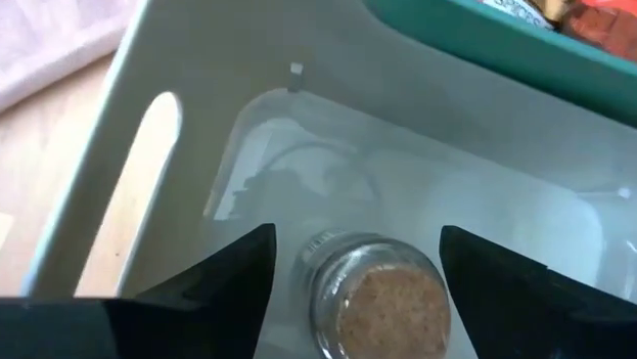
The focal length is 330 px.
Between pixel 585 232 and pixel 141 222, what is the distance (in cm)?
18.9

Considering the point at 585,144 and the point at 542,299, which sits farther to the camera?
the point at 585,144

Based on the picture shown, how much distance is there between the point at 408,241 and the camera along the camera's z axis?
14.3cm

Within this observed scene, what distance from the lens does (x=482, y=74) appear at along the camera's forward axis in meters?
0.09

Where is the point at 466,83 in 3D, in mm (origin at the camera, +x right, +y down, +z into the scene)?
(43, -28, 96)

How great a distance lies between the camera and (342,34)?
9.3 centimetres

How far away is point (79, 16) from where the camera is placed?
12.9 cm

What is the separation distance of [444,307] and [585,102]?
6.7 cm

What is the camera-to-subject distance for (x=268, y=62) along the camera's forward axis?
12.2cm

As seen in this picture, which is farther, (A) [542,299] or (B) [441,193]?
(B) [441,193]

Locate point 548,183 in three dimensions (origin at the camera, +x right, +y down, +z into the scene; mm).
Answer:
(103, 2, 147)

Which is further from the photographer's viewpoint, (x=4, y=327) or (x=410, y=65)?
(x=410, y=65)

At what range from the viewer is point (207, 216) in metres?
0.13

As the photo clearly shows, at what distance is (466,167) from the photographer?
0.480ft

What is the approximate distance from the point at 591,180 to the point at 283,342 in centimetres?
13.8

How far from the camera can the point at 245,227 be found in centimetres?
13.3

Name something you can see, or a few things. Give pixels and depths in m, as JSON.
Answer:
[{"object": "tan lid", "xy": [382, 304], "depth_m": 0.081}]

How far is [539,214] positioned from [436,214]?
48 millimetres
